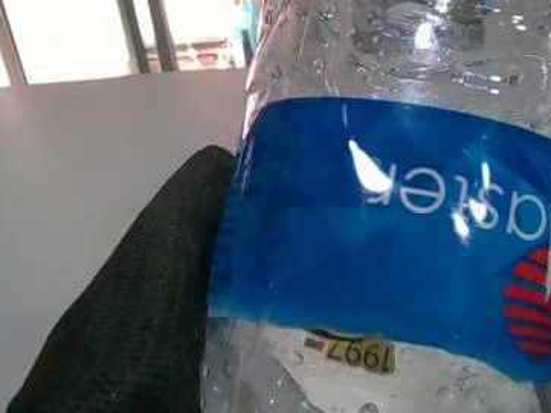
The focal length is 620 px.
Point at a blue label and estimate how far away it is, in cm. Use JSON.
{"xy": [388, 218], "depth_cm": 6.5}
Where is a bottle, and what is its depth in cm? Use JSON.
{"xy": [402, 252], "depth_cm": 6.4}
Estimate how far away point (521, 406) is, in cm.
6.5
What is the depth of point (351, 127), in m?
0.067
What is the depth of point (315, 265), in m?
0.066
